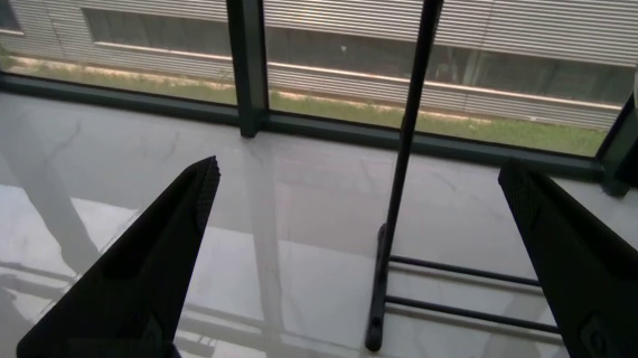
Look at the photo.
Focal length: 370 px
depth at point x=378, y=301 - 853mm
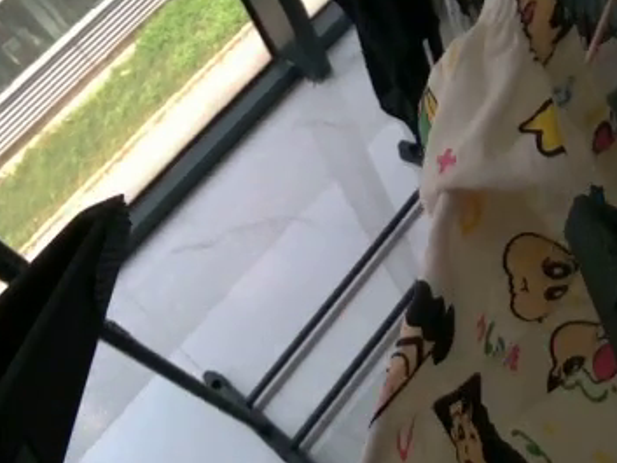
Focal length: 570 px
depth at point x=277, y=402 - 1052mm
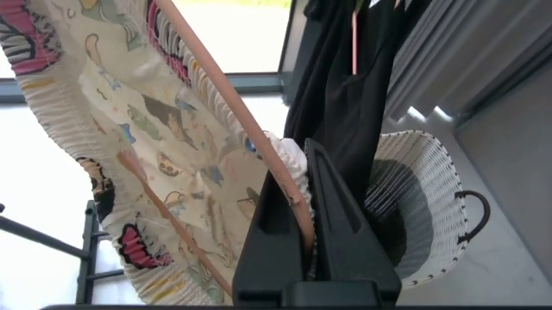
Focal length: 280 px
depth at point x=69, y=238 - 873mm
